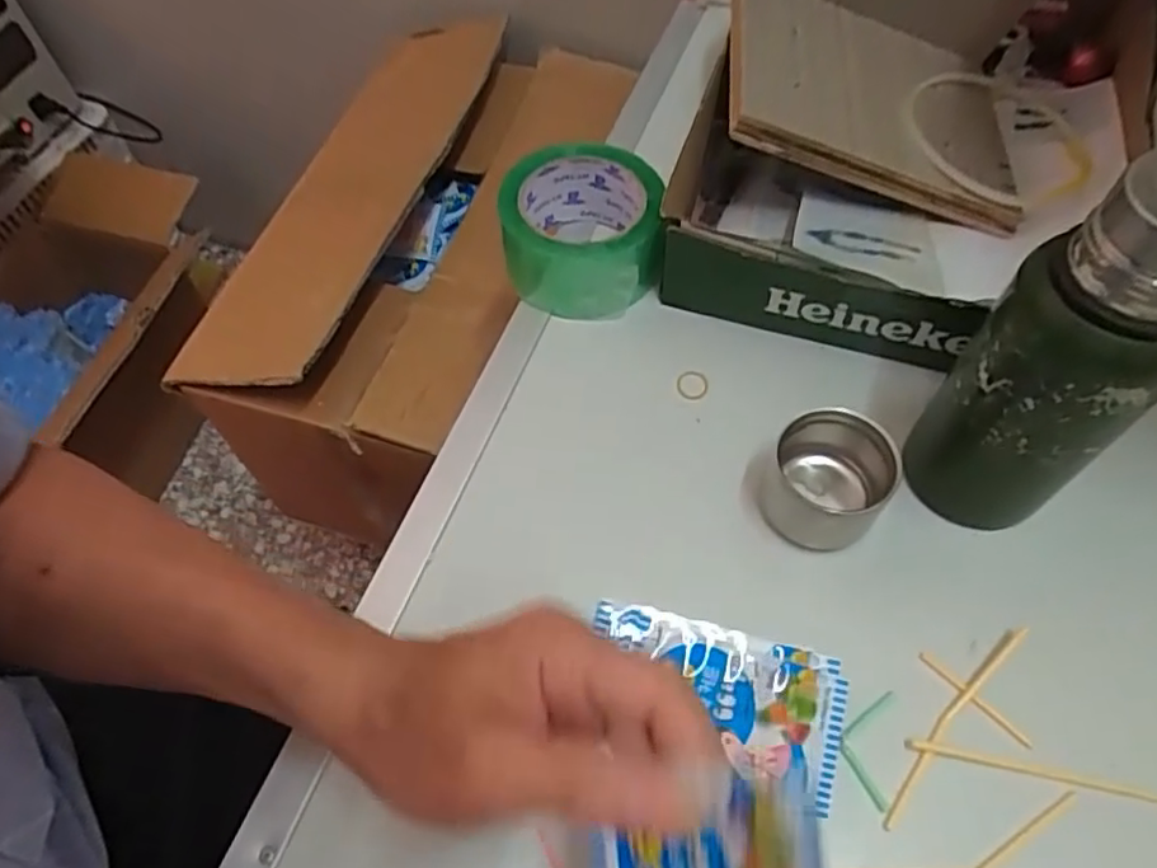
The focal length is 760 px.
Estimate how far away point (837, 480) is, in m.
0.38
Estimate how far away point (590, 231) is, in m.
0.46
